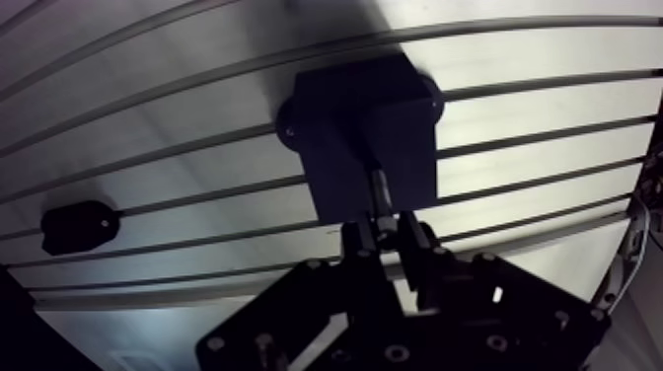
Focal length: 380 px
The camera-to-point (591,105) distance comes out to 253 mm.
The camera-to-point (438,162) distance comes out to 291 mm.
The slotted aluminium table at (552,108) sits 258 mm from the camera.
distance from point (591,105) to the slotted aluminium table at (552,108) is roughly 43 mm
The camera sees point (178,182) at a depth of 300 mm.
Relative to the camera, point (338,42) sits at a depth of 234 mm.
